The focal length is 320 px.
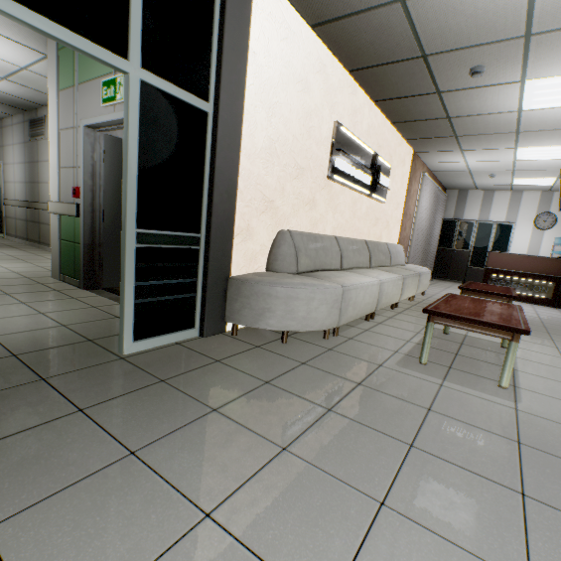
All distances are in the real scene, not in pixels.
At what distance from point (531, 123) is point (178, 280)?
620 centimetres

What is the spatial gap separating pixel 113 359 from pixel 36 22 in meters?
2.05

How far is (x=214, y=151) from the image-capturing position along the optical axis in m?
2.79

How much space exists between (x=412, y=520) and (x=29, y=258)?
780cm

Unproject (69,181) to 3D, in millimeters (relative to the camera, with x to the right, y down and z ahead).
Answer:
(-2894, -1352, 4472)

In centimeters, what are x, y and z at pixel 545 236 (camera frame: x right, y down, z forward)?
(856, -139, 1009)

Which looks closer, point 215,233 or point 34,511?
point 34,511

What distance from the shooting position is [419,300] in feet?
21.5

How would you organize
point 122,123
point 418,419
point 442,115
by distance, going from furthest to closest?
point 442,115 → point 122,123 → point 418,419

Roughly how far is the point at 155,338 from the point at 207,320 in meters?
0.50

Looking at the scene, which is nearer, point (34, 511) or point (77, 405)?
point (34, 511)

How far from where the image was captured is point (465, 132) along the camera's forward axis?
599 centimetres

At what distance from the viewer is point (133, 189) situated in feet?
7.63

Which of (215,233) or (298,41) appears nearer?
(215,233)

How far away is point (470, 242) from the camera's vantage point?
10.8 meters

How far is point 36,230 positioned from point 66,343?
752 centimetres

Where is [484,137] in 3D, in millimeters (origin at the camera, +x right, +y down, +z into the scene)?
(3932, -2748, 6124)

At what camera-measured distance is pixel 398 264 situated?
711 centimetres

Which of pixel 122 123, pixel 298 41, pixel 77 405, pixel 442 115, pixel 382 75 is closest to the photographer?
pixel 77 405

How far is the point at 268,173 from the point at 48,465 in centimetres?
296

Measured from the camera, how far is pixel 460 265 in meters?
11.1

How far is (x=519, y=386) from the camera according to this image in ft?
8.63

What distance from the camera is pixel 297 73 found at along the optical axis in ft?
11.6
